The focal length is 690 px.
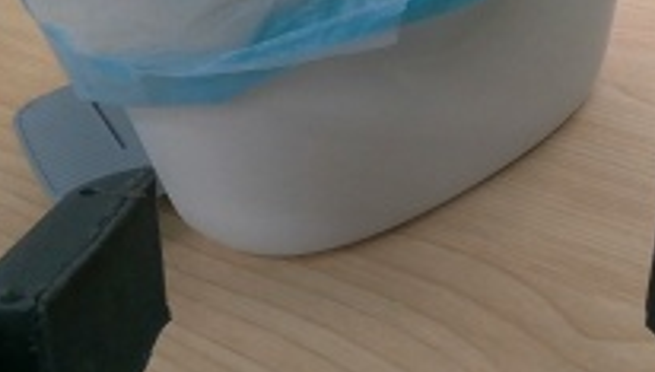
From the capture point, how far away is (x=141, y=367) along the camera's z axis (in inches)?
3.54

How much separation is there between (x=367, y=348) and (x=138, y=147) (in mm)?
96

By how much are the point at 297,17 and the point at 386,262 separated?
9.3 centimetres

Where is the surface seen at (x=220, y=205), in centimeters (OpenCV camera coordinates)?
(-3.1, 0.5, 20.4)

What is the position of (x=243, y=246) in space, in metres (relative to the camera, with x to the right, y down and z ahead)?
(-0.026, 0.019, 0.219)

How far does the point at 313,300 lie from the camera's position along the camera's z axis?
0.685ft

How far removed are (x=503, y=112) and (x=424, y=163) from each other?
0.03m

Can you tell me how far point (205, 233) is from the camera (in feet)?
0.73

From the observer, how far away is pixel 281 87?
0.553ft

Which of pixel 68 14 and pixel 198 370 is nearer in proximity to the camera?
pixel 68 14

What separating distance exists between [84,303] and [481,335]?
0.456 feet

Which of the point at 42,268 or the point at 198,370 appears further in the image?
the point at 198,370

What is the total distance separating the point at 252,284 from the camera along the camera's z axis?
217 millimetres

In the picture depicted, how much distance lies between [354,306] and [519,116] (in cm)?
8.1

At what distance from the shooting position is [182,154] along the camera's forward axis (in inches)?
7.53

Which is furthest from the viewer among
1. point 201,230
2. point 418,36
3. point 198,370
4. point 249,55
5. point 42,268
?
point 201,230

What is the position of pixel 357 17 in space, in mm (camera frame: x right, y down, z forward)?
(6, -36, 145)

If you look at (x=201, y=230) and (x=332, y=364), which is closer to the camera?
(x=332, y=364)

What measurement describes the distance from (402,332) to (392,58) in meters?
0.08

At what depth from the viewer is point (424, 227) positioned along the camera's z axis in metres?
0.22

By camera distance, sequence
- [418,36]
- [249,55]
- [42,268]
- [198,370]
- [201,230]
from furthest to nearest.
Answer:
[201,230] → [198,370] → [418,36] → [249,55] → [42,268]

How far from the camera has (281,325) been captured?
204 millimetres

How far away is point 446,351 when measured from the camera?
190 mm
